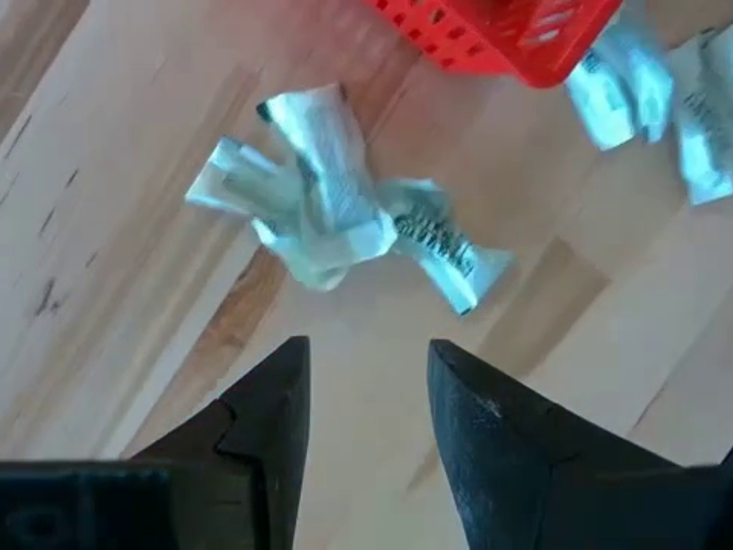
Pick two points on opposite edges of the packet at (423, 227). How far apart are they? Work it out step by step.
Real size: about 5.5 cm
Endpoints: (380, 188), (489, 288)
Size in the image = sqrt((489 - 380)^2 + (288 - 188)^2) = 148 px
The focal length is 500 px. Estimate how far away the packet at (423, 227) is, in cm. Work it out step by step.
Distance = focal length * real size / size in the image = 500 * 5.5 / 148 = 18.6 cm
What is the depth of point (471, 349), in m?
0.19
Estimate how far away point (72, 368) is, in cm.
17.1
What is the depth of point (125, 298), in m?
0.17
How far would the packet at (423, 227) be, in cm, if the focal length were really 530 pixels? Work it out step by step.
Distance = focal length * real size / size in the image = 530 * 5.5 / 148 = 19.7 cm
